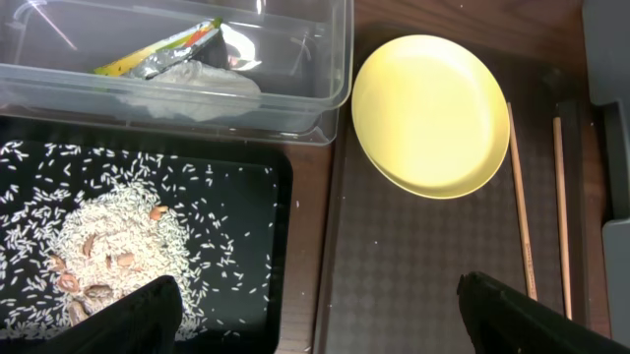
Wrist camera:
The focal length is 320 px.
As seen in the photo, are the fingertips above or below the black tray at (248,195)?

below

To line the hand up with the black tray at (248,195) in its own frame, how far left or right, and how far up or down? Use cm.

left by 6.7 centimeters and down by 8.1 centimeters

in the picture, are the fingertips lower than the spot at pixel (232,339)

no

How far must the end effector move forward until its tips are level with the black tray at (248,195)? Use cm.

20.3 centimeters

